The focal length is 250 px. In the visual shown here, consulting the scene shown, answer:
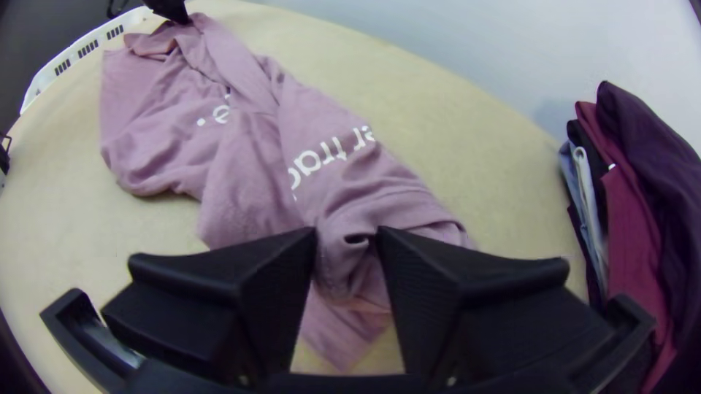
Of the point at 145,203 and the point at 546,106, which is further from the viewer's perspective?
the point at 546,106

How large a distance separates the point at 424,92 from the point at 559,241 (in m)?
0.221

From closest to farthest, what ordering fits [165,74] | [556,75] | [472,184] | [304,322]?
[304,322] → [472,184] → [165,74] → [556,75]

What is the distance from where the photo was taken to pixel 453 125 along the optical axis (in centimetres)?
24.4

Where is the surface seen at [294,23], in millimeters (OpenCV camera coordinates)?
(-96, -246, 371)

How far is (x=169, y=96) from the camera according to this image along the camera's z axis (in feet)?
0.683

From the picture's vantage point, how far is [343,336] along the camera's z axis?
0.371 feet

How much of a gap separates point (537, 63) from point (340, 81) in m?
0.308

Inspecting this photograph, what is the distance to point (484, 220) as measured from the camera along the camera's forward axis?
0.569ft

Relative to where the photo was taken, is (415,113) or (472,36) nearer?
(415,113)

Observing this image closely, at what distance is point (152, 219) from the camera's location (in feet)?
0.436

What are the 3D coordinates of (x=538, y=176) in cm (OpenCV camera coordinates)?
(20.4, 1.0, 21.8)

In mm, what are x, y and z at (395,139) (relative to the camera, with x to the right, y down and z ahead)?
(39, -24, 215)

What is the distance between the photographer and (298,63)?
279 mm

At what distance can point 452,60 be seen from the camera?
1.211 ft

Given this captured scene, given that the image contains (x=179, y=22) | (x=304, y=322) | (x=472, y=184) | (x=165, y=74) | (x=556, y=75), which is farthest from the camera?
(x=179, y=22)

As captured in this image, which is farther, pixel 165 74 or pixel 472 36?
pixel 472 36

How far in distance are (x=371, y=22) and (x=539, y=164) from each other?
36.4 centimetres

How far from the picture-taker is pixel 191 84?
0.223 meters

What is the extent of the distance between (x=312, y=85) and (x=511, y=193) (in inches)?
8.81

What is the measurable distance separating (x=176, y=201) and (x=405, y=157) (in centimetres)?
18.1

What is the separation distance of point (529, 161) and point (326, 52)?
0.285 meters

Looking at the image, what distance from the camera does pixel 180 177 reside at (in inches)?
5.68
